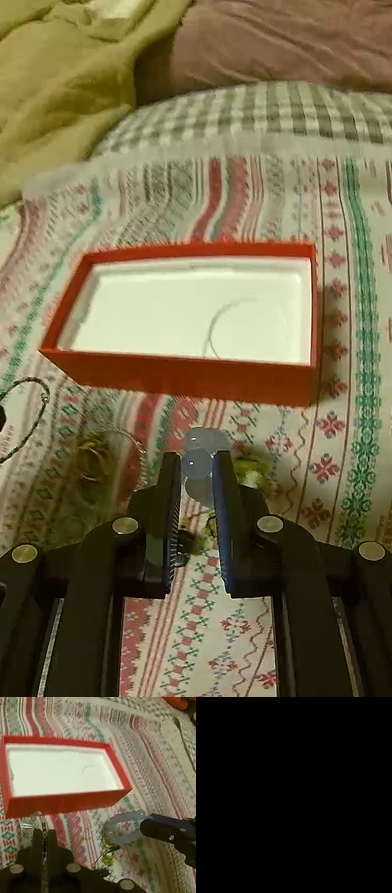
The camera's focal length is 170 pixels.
### What's the range from the camera to the green charm at pixel x=109, y=853 (millimetres)? Leave out the unit.
255

### what is distance of the red box at pixel x=65, y=778 to the camera
Report lengths in millimetres. Leave out the unit.
230

### Distance of the surface at x=47, y=792 from camera < 90 mm? Answer yes or no.
No.

### Which object, the surface at x=80, y=870 or the surface at x=183, y=831, has more distance to the camera?
surface at x=183, y=831

### How far back from the lens is the surface at x=89, y=776 (millimetres)? Leave out the unit.
260

